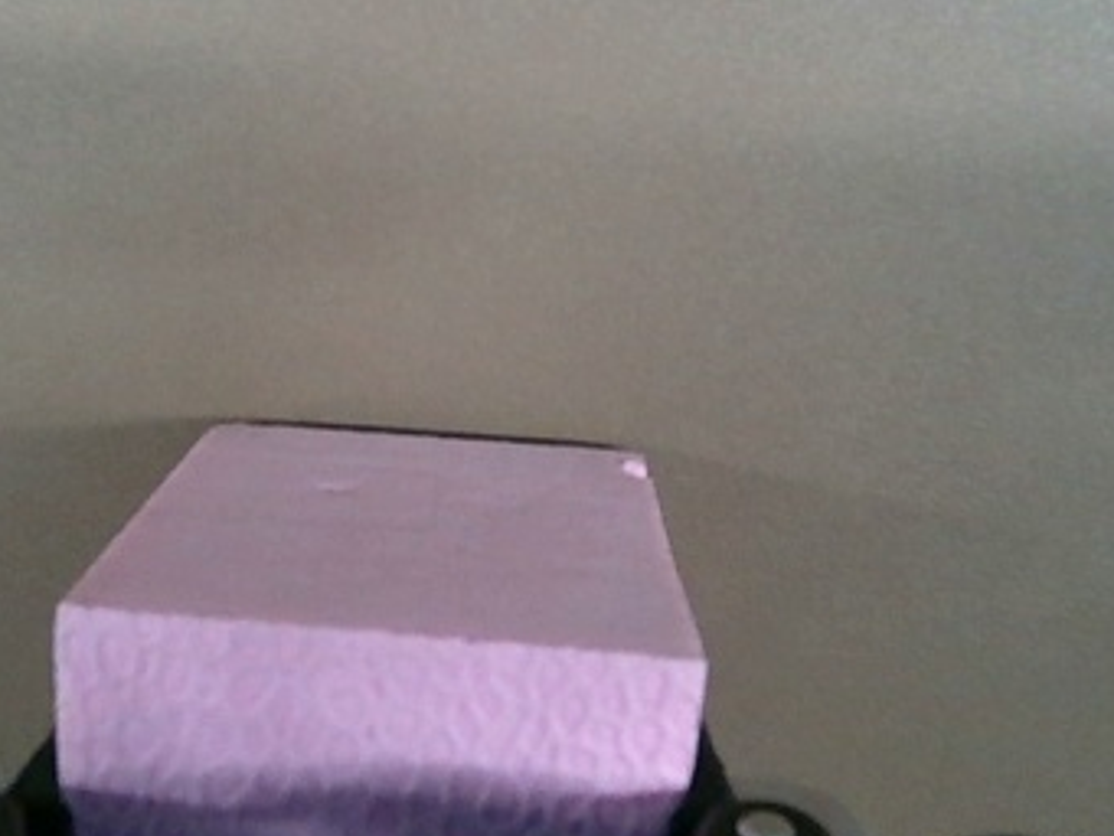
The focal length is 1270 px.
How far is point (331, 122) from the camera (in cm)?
16.8
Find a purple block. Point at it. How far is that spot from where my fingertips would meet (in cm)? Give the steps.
Where the fingertips would meet: pixel (394, 747), depth ≈ 16.4 cm
Purple block: pixel (380, 677), depth ≈ 11.2 cm
Forward = object depth − fingertip depth = 11.2 − 16.4 = -5.2 cm
Right of the fingertips ≈ 0.2 cm
Down from the fingertips ≈ -2.6 cm
Straight-line distance = √(forward² + right² + down²) = √((-5.2)² + 0.2² + (-2.6)²) = 5.8 cm
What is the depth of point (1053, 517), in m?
0.18
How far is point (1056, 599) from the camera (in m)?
0.18
